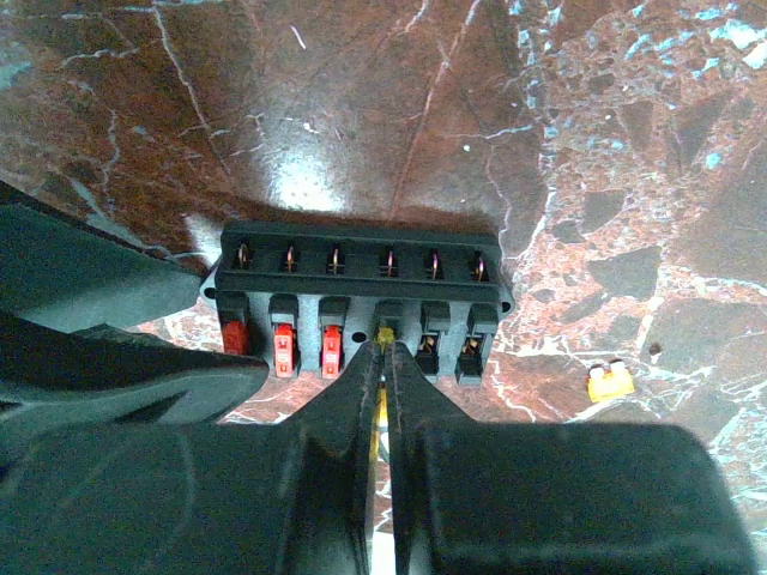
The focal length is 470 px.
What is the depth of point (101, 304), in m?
0.144
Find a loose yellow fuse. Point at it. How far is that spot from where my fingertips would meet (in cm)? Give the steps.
Where the fingertips would meet: pixel (368, 348), depth ≈ 14.9 cm
Loose yellow fuse: pixel (611, 383), depth ≈ 20.6 cm
Forward = object depth − fingertip depth = 20.6 − 14.9 = 5.7 cm
Right of the fingertips ≈ 10.5 cm
Down from the fingertips ≈ 2.3 cm
Distance = √(forward² + right² + down²) = √(5.7² + 10.5² + 2.3²) = 12.2 cm
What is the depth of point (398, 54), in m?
0.126
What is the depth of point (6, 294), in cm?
12.0
